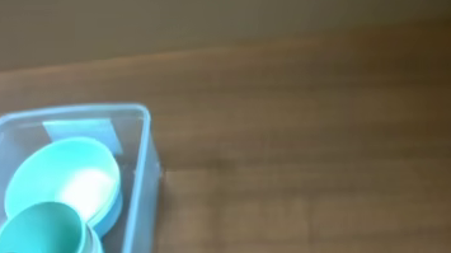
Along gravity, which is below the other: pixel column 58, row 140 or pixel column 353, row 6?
Pixel column 353, row 6
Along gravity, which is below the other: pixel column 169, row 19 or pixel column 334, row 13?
Pixel column 334, row 13
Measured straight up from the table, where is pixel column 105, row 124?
0.078m
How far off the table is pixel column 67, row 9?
0.095m
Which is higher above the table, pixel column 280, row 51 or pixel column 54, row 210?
Pixel column 54, row 210
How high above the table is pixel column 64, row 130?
0.074m
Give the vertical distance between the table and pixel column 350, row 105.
0.000m
